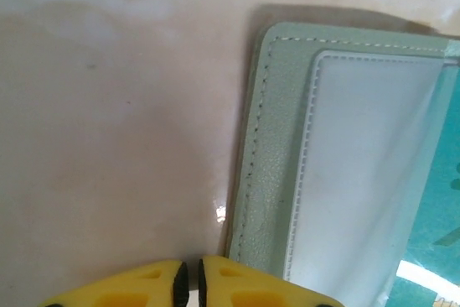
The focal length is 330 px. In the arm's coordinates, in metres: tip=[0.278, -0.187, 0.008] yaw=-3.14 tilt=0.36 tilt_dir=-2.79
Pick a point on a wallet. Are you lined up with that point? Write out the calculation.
Wallet: at (348, 105)
Spot straight below the gripper: (190, 270)
Offset right in the picture ≈ 0.043 m
Offset up in the picture ≈ 0.046 m
Picture right, in the arm's axes = (cos(yaw), sin(yaw)) = (cos(-3.14), sin(-3.14)) = (-1.000, -0.002)
Picture up, in the arm's axes = (-sin(yaw), cos(yaw)) = (0.002, -1.000)
Move = offset right × picture right + offset up × picture up = 0.043 × (-1.000, -0.002) + 0.046 × (0.002, -1.000) = (-0.043, -0.046) m
Target = tip + move = (0.278, -0.187) + (-0.043, -0.046) = (0.235, -0.233) m
Length of the move = √((-0.043)² + (-0.046)²) = 0.063 m
Lined up (within 0.02 m)? 0.063 ≥ 0.02, so no
